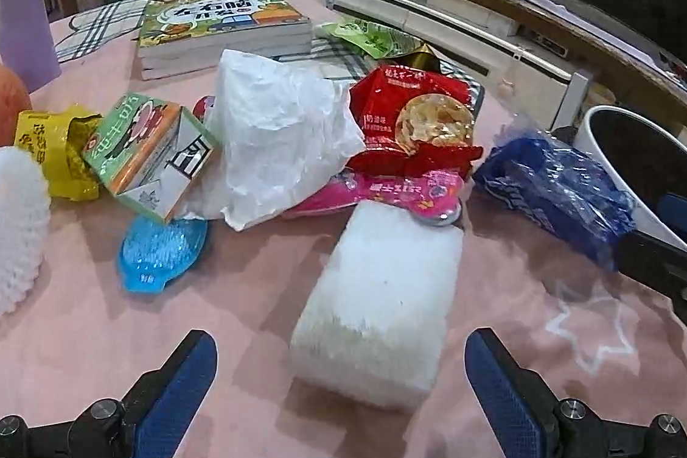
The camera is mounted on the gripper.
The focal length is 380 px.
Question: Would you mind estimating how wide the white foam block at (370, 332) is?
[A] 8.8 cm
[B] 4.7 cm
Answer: B

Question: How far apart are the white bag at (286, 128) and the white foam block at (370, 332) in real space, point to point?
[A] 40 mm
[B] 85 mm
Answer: B

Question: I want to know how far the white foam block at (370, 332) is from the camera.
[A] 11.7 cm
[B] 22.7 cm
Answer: A

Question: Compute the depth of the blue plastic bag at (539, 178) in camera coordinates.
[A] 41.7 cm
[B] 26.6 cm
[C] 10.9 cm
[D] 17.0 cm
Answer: D

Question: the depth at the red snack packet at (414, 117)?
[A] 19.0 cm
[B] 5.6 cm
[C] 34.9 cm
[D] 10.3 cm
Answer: A

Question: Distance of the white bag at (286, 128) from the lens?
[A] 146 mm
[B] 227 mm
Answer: A

